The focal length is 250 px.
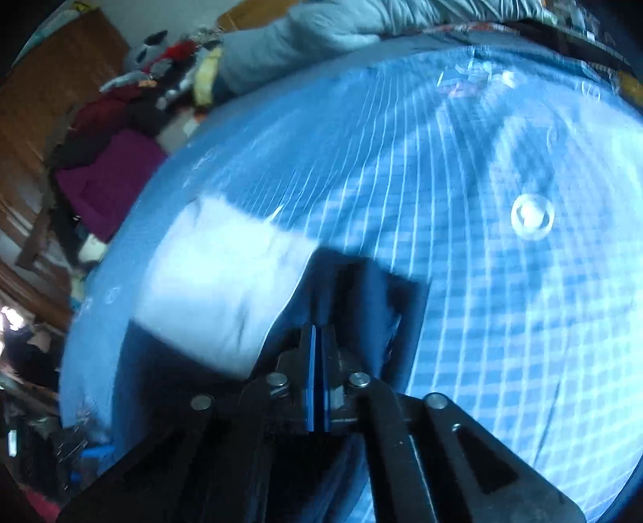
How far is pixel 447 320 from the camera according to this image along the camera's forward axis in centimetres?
10.8

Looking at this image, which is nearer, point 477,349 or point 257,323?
point 477,349

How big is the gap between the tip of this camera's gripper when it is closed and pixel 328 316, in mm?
12

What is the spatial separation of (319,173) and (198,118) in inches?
50.06

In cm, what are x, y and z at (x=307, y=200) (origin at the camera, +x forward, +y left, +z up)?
(22.3, 1.2, 6.3)

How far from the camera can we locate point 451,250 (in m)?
0.125

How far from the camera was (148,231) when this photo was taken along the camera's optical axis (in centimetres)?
40.3

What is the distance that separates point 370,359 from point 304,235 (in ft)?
0.394

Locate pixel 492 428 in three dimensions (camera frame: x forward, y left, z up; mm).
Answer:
(70, -74, -69)

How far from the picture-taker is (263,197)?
0.268m

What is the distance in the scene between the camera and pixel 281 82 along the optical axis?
2.080 feet

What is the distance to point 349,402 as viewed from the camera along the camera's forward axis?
6.7 cm

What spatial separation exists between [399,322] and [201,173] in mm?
467

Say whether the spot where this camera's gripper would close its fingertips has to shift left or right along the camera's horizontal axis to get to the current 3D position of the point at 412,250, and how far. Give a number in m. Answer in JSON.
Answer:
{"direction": "right", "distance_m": 0.053}

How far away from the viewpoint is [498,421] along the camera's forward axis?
0.071m

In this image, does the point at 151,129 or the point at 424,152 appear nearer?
the point at 424,152

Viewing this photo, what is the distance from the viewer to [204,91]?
34.59 inches

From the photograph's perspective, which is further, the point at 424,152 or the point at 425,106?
the point at 425,106

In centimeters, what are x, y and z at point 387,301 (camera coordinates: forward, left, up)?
(13.0, -3.6, -1.8)

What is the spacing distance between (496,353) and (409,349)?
0.144 ft

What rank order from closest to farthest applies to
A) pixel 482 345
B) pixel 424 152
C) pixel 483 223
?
pixel 482 345
pixel 483 223
pixel 424 152

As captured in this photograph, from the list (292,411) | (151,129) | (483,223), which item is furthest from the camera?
(151,129)

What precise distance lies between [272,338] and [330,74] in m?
0.609

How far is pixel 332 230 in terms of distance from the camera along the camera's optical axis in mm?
188

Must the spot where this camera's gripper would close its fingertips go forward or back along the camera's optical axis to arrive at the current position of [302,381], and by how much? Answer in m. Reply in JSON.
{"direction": "back", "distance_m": 0.054}

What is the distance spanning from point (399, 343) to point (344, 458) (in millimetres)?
62

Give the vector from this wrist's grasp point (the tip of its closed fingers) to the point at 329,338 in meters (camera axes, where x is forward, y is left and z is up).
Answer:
(-0.027, -0.003, 0.007)
